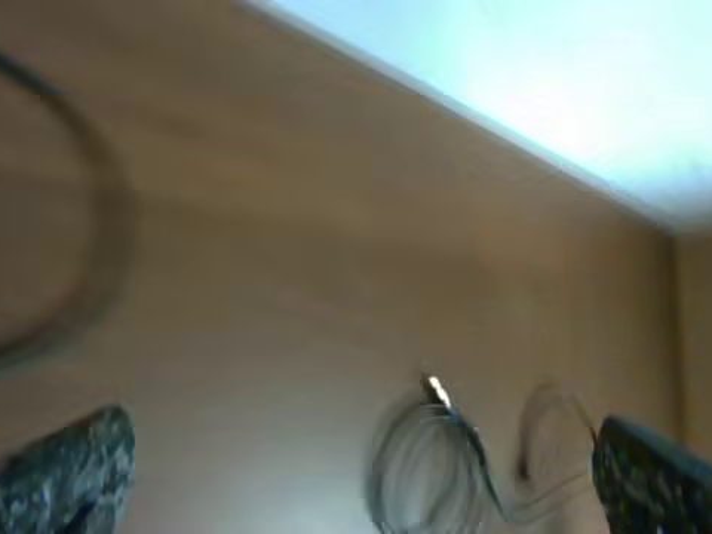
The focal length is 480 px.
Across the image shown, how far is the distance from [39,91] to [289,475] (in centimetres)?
26.9

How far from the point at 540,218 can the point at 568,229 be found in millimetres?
79

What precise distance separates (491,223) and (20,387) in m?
0.43

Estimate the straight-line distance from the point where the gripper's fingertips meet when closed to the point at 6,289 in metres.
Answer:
0.22

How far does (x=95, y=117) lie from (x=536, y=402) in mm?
513

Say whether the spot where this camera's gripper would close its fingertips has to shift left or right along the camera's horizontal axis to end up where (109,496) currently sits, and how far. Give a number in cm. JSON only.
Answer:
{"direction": "left", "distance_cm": 4.7}

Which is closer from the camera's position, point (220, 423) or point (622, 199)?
point (220, 423)

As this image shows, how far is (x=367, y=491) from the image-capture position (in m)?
0.37

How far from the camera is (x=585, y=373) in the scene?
0.65 meters

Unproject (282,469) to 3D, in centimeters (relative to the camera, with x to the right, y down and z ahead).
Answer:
(-4.9, 13.5, 32.2)

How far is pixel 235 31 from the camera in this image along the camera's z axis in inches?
12.78

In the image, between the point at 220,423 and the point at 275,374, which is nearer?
the point at 220,423

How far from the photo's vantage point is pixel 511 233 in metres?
0.54

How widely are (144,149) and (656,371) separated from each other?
920 mm

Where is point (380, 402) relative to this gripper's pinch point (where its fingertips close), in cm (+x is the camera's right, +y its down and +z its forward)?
(1.7, 7.5, 29.1)

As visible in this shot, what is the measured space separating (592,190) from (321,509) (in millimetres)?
608

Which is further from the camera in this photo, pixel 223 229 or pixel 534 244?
pixel 534 244

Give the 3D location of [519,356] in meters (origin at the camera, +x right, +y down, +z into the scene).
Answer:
(0.186, 0.101, 0.537)

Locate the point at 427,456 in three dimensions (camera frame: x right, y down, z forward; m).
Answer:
(0.063, 0.166, 0.420)

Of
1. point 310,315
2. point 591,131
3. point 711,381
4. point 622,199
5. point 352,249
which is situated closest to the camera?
point 310,315

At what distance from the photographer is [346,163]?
38.3 cm

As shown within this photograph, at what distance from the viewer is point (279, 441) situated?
32.3 cm

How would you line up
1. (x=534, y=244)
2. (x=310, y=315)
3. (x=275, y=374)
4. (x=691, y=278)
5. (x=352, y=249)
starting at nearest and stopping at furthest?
(x=275, y=374) → (x=310, y=315) → (x=352, y=249) → (x=534, y=244) → (x=691, y=278)

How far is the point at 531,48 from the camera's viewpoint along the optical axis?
359mm

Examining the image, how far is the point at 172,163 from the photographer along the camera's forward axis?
29.0cm

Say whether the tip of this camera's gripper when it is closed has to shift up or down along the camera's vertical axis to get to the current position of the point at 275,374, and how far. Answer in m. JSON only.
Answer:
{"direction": "down", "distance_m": 0.038}

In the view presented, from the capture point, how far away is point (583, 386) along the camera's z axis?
0.64 m
